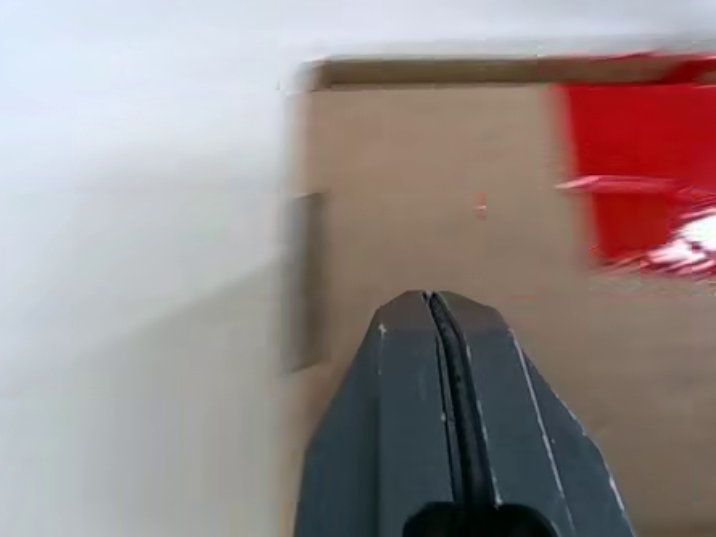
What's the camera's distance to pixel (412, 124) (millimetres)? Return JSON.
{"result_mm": 118}
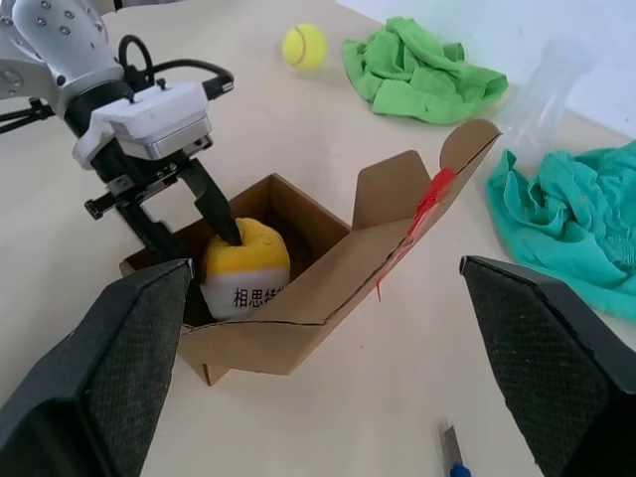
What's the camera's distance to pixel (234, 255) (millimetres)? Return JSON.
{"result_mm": 275}
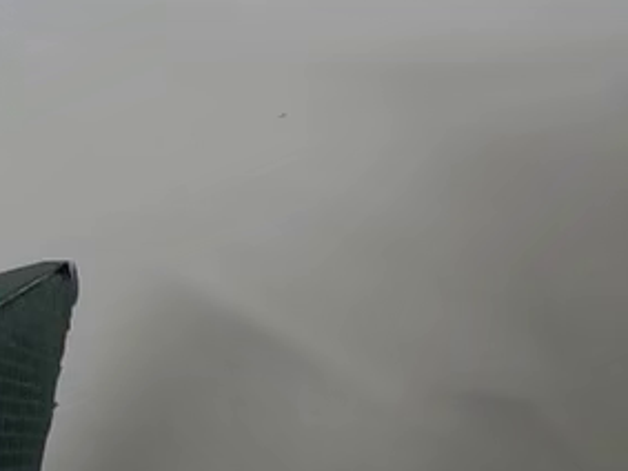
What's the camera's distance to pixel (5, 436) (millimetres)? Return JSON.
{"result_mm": 77}
